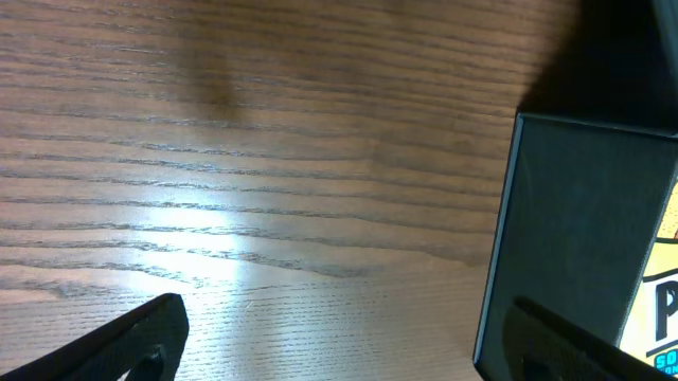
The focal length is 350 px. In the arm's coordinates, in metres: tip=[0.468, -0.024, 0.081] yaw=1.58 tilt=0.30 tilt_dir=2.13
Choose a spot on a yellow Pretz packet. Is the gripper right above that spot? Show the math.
Yellow Pretz packet: at (648, 343)
Where the gripper would land: (296, 205)
Error right in the picture ≈ 0.141 m
Error up in the picture ≈ -0.046 m
Picture right, in the arm's axes = (cos(yaw), sin(yaw)) = (cos(1.58), sin(1.58)) = (-0.009, 1.000)
Picture up, in the arm's axes = (-sin(yaw), cos(yaw)) = (-1.000, -0.009)
Move = error right × picture right + error up × picture up = 0.141 × (-0.009, 1.000) + (-0.046) × (-1.000, -0.009) = (0.045, 0.141) m
New position = tip + move = (0.468, -0.024) + (0.045, 0.141) = (0.513, 0.117) m
Length of the move = √(0.045² + 0.141²) = 0.148 m
Lined up (within 0.02 m)? 0.148 ≥ 0.02, so no
